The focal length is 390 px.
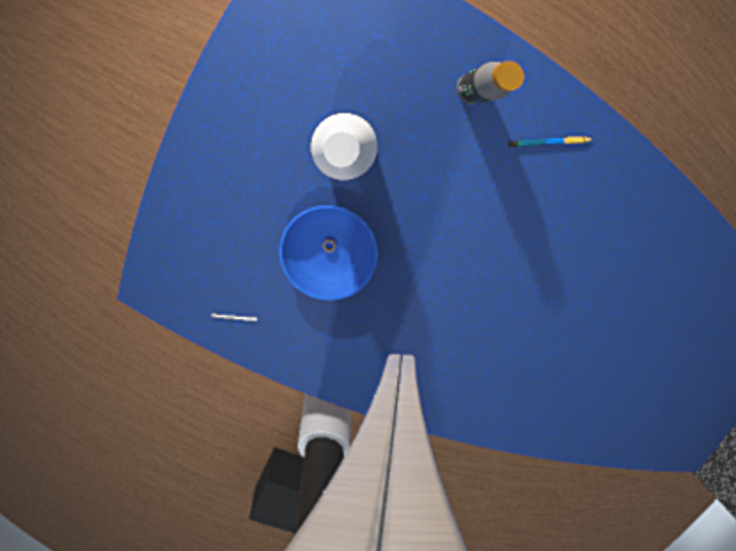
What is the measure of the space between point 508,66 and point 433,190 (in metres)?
0.204

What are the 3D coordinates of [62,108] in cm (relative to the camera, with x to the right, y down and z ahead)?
(-118.1, -55.3, 105.4)

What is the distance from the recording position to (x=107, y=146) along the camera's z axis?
111.5 cm

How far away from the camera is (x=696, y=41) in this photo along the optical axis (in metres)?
0.967

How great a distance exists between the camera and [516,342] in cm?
58.2

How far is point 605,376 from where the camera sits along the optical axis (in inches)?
24.56

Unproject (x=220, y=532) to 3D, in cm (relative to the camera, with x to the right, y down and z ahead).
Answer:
(-92.0, 152.1, 185.8)

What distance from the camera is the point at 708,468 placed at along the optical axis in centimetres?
79.4

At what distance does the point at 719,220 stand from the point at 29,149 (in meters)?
2.173

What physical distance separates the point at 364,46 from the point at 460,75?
12.9 cm

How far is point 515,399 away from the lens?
0.626m

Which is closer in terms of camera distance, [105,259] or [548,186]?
[548,186]

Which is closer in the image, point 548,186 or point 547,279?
point 548,186

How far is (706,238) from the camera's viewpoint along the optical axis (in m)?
0.530

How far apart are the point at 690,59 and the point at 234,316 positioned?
5.968 ft

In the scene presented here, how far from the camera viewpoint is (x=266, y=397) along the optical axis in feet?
4.840
